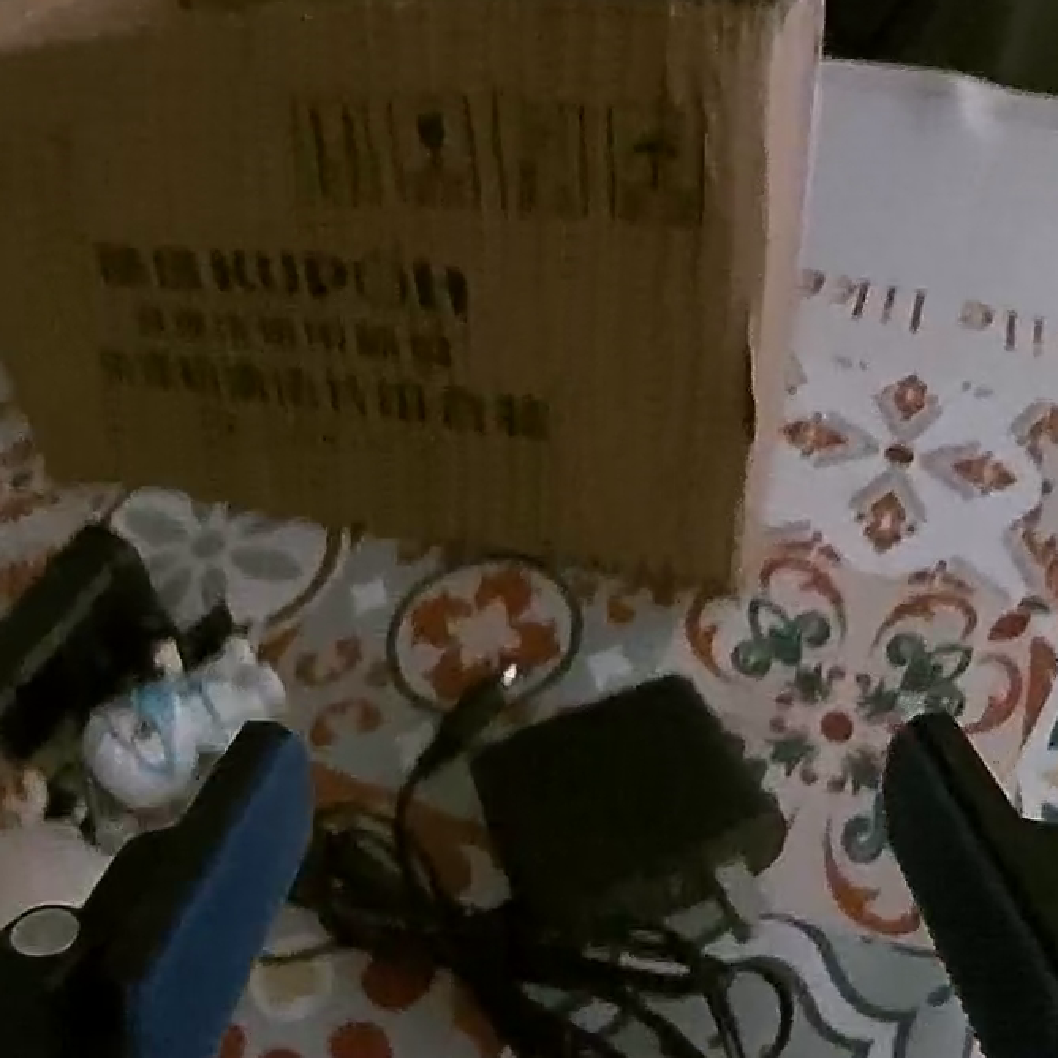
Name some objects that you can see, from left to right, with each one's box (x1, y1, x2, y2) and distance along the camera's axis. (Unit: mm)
- small white figurine: [82, 634, 286, 822], 198 mm
- black power adapter: [470, 675, 786, 938], 177 mm

